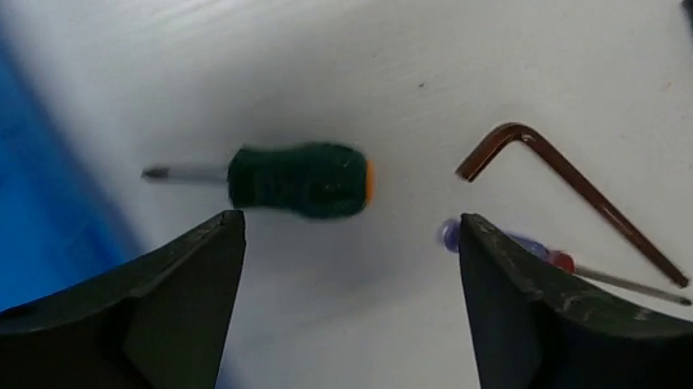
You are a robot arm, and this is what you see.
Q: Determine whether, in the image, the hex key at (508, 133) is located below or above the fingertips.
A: above
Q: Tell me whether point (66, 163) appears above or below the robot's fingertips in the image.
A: above
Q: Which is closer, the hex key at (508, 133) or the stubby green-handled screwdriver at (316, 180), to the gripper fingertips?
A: the stubby green-handled screwdriver
